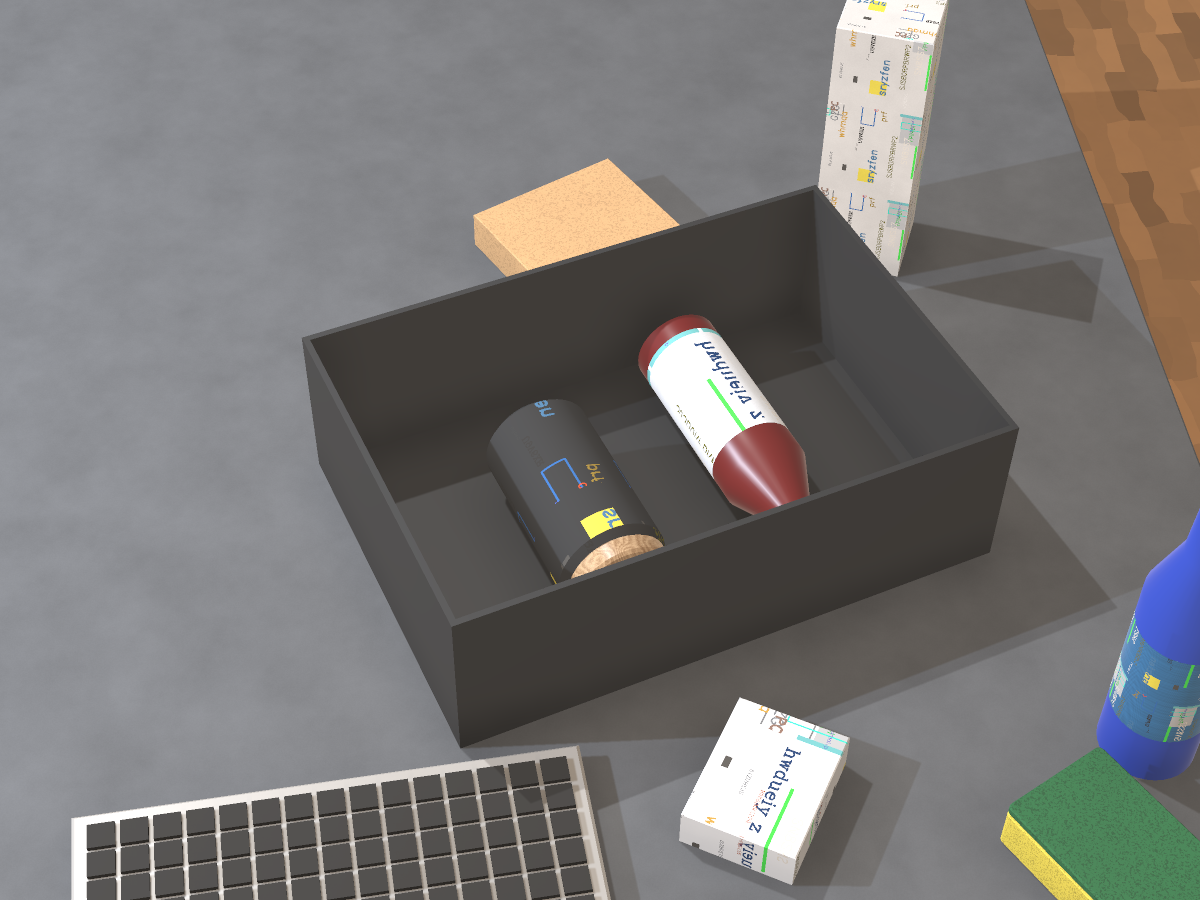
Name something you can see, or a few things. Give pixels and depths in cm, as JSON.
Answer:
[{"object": "bottle", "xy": [724, 415], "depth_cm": 132.0}, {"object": "jar", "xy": [568, 490], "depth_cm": 125.3}]

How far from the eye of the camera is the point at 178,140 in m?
1.612

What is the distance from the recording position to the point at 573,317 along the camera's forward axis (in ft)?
4.500

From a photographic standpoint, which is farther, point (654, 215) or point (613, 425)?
point (654, 215)

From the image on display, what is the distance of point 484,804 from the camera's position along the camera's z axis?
1160 mm

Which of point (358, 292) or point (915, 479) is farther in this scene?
point (358, 292)

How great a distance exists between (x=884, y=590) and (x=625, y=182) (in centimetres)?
41.7

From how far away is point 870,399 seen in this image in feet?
4.616

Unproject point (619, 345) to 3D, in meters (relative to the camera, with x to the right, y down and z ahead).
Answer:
(0.014, -0.075, 1.412)

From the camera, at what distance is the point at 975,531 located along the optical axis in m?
1.293

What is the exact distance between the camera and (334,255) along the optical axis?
1.517 metres

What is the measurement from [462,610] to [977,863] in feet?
1.180

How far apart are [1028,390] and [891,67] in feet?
0.826

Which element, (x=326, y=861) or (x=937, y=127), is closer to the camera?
(x=326, y=861)

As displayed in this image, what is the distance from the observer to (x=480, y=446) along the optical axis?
1377 mm

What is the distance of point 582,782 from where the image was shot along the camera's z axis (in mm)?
1175

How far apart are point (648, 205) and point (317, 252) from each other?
256 mm

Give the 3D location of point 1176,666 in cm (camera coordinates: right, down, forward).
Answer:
(32.5, 12.2, 111.7)
